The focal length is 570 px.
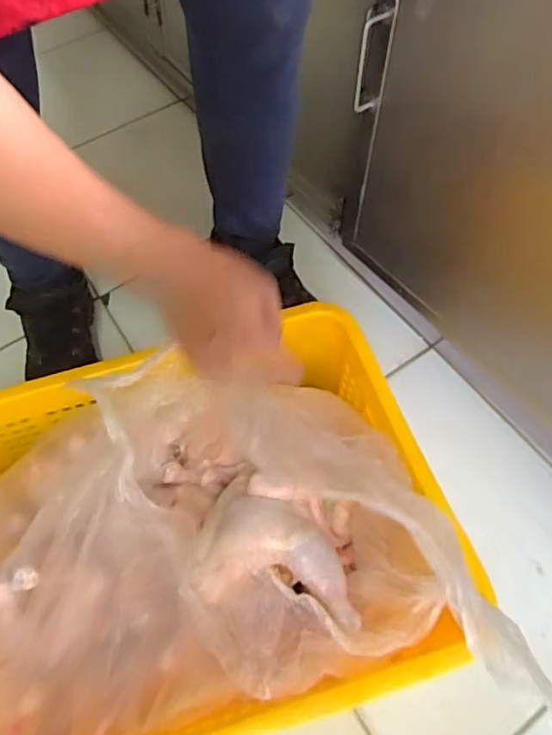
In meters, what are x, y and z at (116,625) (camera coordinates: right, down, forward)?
(-0.146, 0.226, 0.551)

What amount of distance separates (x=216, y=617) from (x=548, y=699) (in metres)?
0.245

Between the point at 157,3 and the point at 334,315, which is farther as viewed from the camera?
the point at 157,3

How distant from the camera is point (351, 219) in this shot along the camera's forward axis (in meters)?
0.827

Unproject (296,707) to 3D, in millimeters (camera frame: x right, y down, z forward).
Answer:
(13, 254, 493)

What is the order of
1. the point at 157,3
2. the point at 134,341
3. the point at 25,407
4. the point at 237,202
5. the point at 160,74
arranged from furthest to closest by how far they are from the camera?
the point at 160,74, the point at 157,3, the point at 134,341, the point at 237,202, the point at 25,407

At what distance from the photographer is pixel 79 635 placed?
0.542 meters

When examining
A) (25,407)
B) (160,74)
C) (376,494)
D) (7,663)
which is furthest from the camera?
(160,74)

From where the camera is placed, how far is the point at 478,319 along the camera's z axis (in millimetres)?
733

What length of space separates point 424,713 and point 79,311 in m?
0.654

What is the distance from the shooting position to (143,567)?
568mm

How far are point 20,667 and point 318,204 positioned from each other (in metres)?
0.693

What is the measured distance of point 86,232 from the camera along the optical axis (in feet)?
1.222

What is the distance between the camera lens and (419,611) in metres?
0.526

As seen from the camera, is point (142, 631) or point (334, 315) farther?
point (334, 315)

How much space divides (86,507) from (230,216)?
39.8 centimetres

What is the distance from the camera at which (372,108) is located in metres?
0.632

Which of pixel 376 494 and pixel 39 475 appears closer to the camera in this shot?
pixel 376 494

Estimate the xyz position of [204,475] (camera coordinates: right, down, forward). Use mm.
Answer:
(-82, 115, 665)

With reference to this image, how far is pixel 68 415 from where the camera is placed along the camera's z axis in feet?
2.187

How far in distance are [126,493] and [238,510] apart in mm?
106

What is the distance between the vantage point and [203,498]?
66.3 cm

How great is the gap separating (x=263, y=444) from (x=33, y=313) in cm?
45.6
